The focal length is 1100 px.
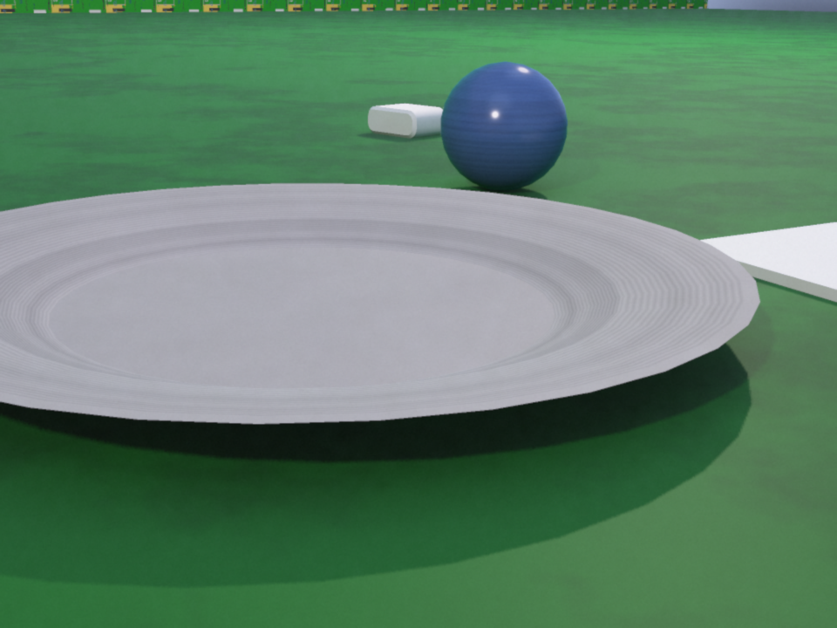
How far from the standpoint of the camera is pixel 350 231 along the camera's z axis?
337 mm

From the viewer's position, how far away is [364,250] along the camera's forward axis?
0.327 meters

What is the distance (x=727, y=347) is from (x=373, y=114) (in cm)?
38.8

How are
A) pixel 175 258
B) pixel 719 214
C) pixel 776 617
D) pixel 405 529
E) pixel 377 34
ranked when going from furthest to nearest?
pixel 377 34 > pixel 719 214 > pixel 175 258 > pixel 405 529 > pixel 776 617

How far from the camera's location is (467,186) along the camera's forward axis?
45.9 centimetres

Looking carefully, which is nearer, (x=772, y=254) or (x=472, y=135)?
(x=772, y=254)

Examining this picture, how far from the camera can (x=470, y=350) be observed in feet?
0.784

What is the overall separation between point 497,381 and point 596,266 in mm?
101

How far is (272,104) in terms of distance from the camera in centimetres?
76.0

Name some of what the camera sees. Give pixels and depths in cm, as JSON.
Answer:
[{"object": "ball", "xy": [503, 126], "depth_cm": 41.9}, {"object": "plug", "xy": [404, 120], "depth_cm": 59.7}]

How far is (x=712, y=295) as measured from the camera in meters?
0.247

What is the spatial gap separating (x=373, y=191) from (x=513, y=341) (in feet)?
0.432

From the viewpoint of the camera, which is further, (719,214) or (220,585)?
(719,214)

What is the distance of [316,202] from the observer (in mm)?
354

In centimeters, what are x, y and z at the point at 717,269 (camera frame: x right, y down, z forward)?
(7.2, -1.1, 26.7)

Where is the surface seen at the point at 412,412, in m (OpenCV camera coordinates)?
(-0.001, 0.015, 0.173)

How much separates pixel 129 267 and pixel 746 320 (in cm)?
16.7

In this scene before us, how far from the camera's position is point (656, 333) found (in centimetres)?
22.3
